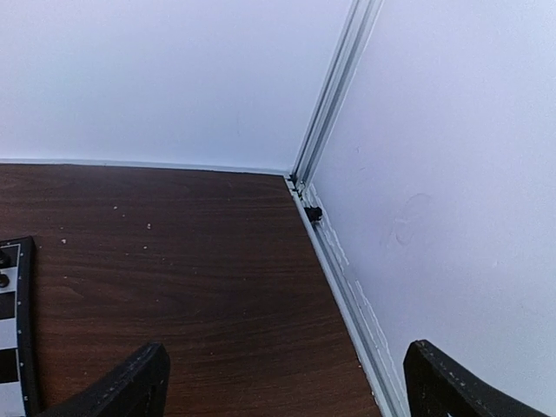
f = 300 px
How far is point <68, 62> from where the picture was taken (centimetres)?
Roughly 31.2 centimetres from the viewpoint.

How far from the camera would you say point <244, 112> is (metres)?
I'd estimate 0.452 metres.

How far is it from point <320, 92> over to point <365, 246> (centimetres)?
Roughly 25.8 centimetres.

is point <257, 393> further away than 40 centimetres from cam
No

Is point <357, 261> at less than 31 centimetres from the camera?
No

